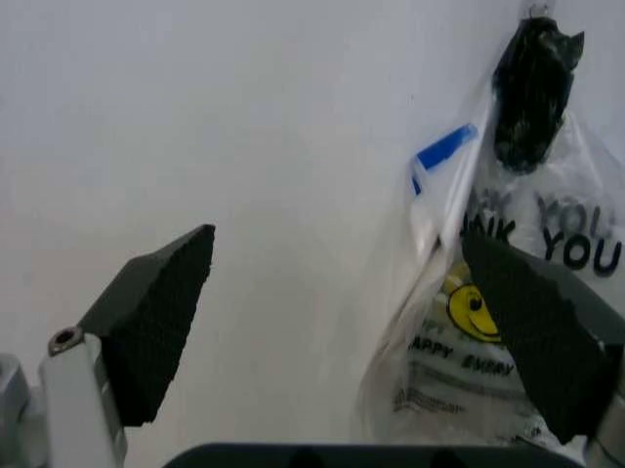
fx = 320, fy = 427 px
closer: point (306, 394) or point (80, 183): point (80, 183)
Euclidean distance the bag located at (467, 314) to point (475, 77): 0.225 metres
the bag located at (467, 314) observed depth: 0.418 metres
